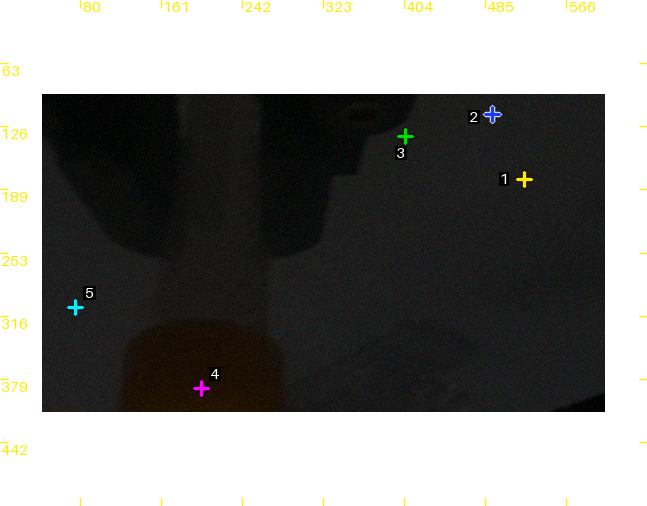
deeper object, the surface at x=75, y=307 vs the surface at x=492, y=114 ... The surface at x=75, y=307.
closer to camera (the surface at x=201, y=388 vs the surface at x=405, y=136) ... The surface at x=201, y=388.
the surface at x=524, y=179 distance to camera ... 0.30 m.
